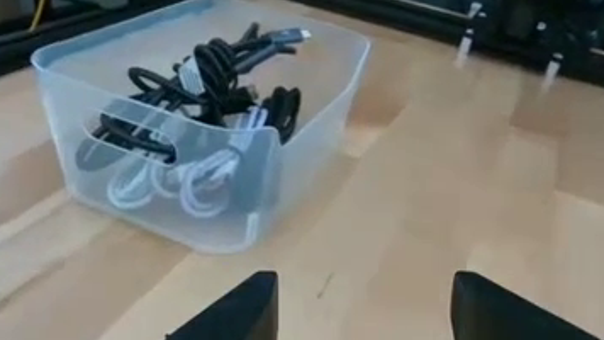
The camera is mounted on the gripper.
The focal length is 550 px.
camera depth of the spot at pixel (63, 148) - 31.3cm.
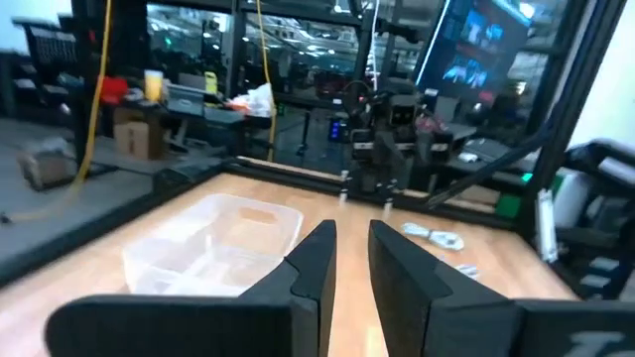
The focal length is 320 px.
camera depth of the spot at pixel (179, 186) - 65.7cm.
